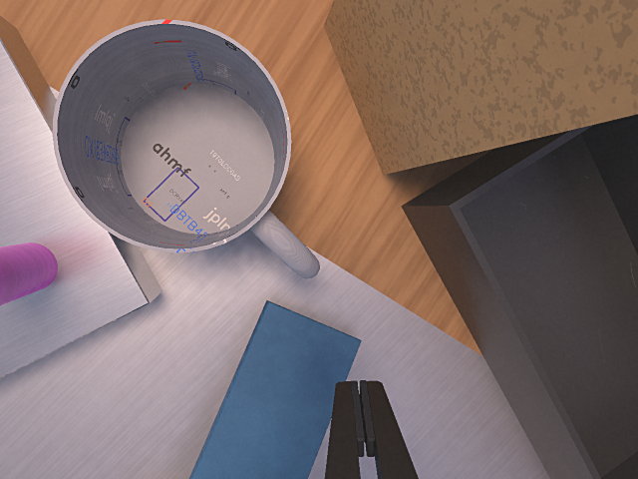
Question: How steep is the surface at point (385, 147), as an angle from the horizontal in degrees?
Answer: 90

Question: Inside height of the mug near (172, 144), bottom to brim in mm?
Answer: 62

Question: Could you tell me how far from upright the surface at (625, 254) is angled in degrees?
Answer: 90

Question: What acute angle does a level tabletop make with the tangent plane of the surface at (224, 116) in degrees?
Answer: 0

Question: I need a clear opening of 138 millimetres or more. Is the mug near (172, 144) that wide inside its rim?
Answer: No

